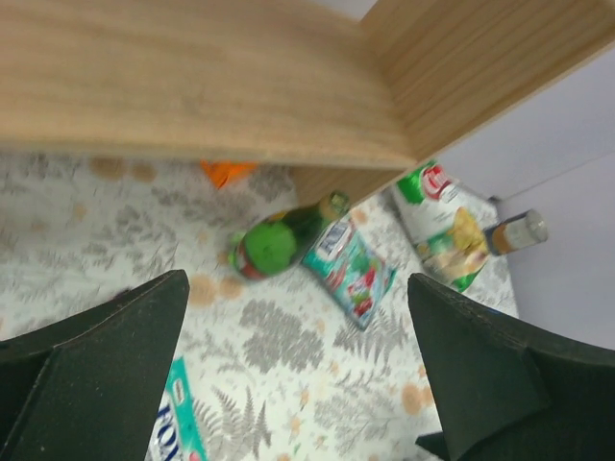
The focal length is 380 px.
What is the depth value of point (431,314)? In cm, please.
12.1
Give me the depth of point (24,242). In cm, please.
36.6
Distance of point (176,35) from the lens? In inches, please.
11.2
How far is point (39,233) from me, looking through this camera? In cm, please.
37.6
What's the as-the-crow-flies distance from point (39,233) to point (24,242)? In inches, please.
0.6
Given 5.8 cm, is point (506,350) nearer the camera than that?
Nope
